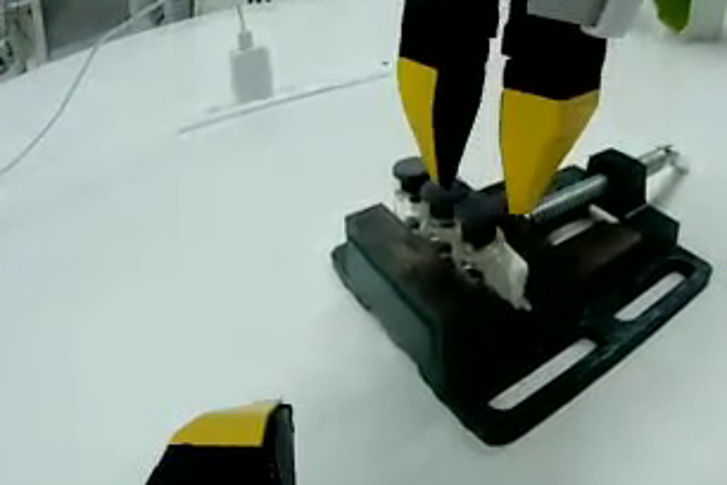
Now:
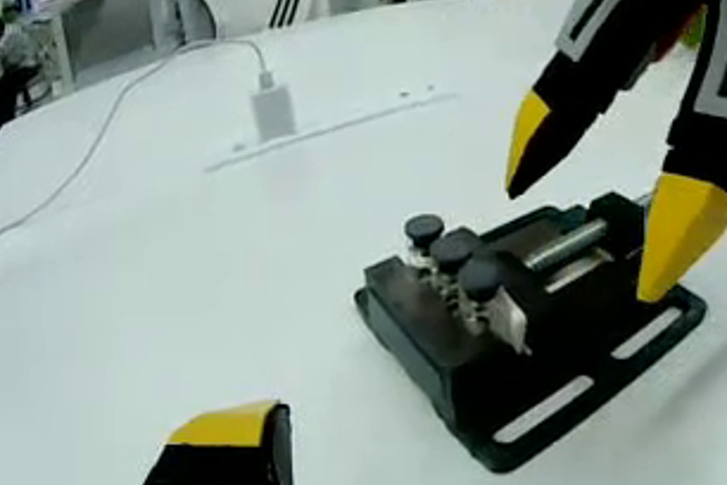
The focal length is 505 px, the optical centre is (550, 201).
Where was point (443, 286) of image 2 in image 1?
[434, 233]
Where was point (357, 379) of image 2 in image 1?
[334, 341]
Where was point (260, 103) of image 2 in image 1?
[238, 64]
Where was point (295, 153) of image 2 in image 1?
[273, 115]
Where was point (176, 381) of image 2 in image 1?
[136, 343]
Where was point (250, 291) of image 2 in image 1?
[219, 249]
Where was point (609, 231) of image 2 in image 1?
[608, 188]
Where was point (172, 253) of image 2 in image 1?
[138, 212]
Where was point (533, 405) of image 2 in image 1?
[532, 369]
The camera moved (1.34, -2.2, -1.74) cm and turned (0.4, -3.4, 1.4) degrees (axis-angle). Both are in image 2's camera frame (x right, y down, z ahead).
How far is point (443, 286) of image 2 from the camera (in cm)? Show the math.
Same point in image 1: (434, 233)
Lens distortion: small
Corrected for the turn = (434, 233) rotated by (-0.4, 3.4, -1.4) degrees = (466, 239)
Disparity in y = 239 - 286 = -47 px
Pixels from centre = 239 - 201 = 38 px
Depth = (focal length × move down - pixels from centre × move ahead) / disparity = (505 × (-2.2) - 38 × (-1.74)) / (-47) = (-1111 - (-66.12)) / (-47) = -1044.88 / (-47) = 22.2 cm
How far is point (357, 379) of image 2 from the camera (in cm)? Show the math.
Same point in image 1: (334, 341)
Lens distortion: too large to triangulate
Depth ≈ 22.4 cm
